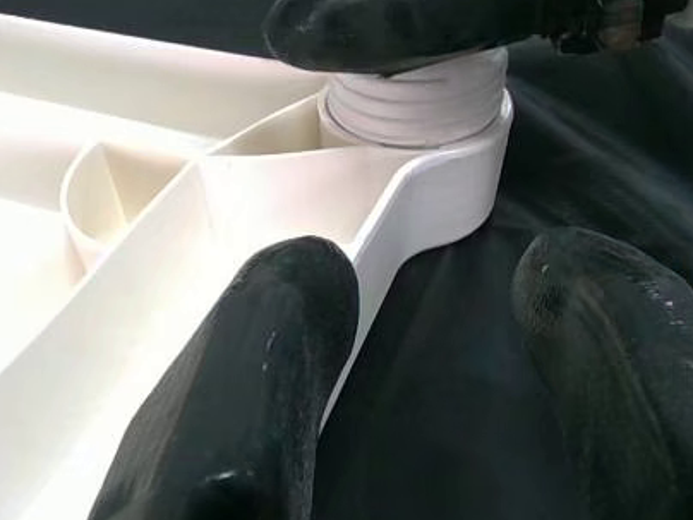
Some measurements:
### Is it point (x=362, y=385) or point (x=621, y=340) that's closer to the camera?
point (x=621, y=340)

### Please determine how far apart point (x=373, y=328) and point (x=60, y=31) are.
14.4 cm

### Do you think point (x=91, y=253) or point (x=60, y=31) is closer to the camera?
point (x=91, y=253)

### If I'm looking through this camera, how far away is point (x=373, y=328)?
18.3 cm

